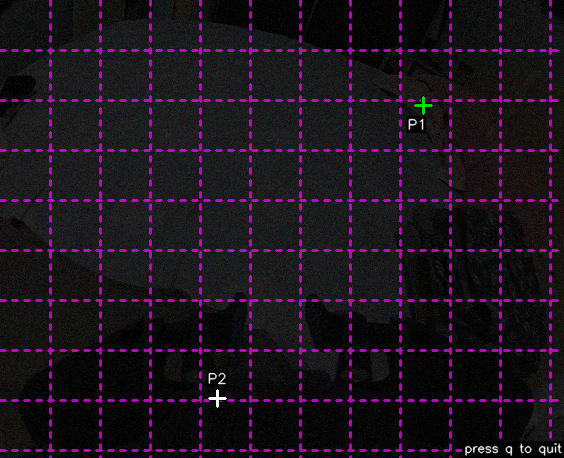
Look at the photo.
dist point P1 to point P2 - 39.1 in
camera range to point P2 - 1.9 in
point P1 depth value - 28.9 in
